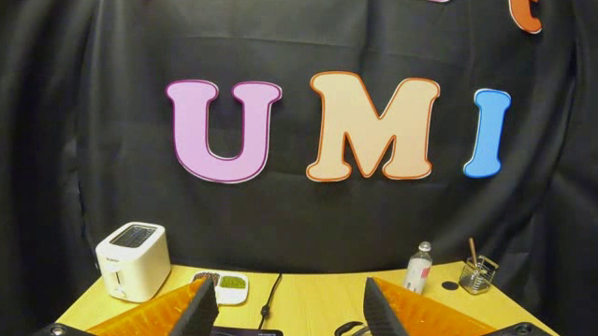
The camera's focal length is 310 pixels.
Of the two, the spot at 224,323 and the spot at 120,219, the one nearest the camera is the spot at 224,323.
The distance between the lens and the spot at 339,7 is sixty-seven centimetres.
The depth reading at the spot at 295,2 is sixty-six centimetres.
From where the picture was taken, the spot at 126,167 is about seventy centimetres away.
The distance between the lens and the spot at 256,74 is sixty-eight centimetres.
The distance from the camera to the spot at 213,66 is sixty-seven centimetres.
